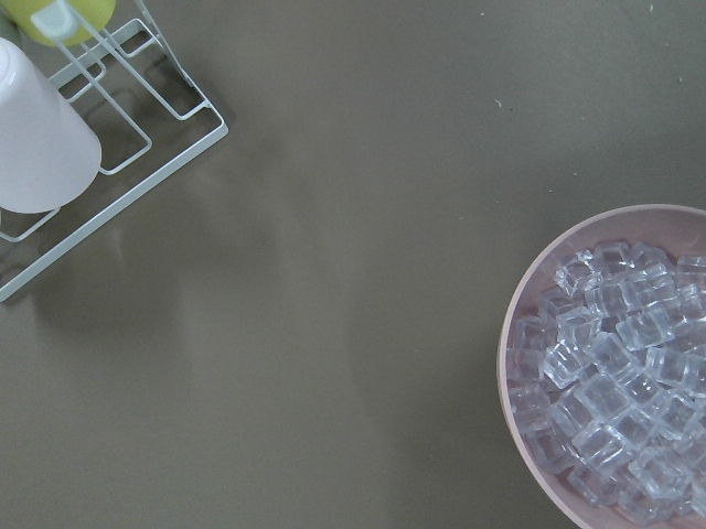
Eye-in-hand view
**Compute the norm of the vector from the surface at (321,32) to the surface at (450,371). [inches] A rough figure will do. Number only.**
12

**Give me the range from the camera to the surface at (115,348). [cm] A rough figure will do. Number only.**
39

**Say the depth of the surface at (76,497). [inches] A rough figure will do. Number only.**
14

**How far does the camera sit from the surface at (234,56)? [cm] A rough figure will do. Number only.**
44

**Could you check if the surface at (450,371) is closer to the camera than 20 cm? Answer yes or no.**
No

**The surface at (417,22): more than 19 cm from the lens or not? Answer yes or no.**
Yes

